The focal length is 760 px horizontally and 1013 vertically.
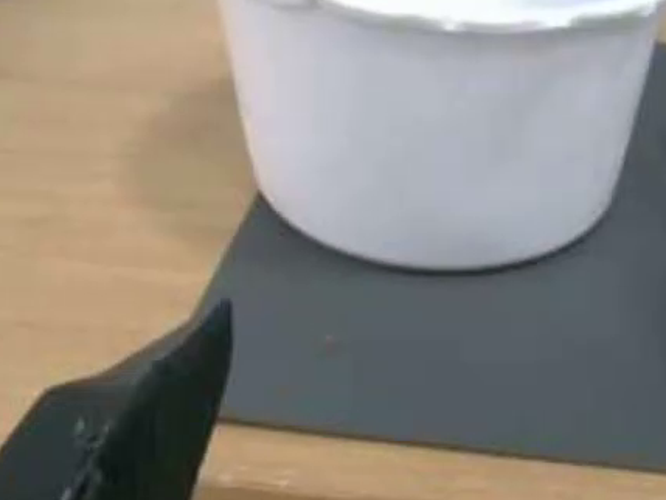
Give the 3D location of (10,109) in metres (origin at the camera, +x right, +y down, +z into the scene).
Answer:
(-0.185, -0.059, 0.486)

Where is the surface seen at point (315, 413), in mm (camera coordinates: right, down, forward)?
(-5, 45, 275)

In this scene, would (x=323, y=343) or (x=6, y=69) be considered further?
(x=6, y=69)

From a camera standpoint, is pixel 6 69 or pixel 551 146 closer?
pixel 551 146

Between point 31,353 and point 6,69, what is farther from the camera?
point 6,69

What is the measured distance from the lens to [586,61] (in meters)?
0.292

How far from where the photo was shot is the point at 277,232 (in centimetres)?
36.6

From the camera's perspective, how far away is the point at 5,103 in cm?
49.4

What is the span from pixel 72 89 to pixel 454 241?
0.284 meters

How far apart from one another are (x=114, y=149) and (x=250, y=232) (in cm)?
11.3

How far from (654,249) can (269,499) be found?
20.4cm

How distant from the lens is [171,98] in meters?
0.492

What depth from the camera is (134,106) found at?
1.580 feet

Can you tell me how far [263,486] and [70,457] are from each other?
16.9cm

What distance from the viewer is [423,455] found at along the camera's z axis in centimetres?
25.8

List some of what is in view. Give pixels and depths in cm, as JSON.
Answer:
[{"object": "mat", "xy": [587, 365], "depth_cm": 28.3}, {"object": "bowl", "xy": [440, 84], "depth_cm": 28.5}]

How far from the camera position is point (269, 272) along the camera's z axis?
1.124ft

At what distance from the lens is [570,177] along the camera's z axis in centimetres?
32.4
